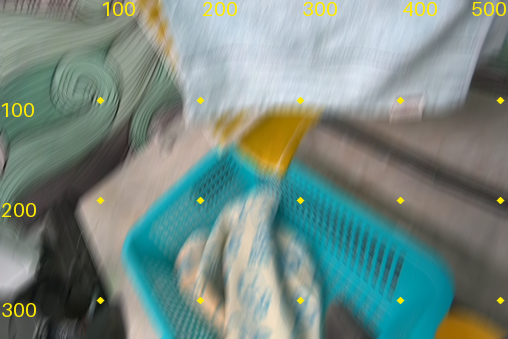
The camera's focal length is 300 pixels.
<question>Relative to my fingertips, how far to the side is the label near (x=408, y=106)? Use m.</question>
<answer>Looks like 0.195 meters right.</answer>
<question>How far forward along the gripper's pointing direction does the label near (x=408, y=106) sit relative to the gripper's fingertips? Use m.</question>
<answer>Close to 0.237 meters.</answer>
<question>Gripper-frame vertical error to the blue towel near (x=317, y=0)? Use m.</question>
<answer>Should be 0.078 meters up.</answer>
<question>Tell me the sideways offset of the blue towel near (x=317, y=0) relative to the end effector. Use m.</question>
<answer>Estimate: 0.084 meters right.</answer>
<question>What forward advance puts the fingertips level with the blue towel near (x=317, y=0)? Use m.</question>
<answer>I'd say 0.229 meters.</answer>
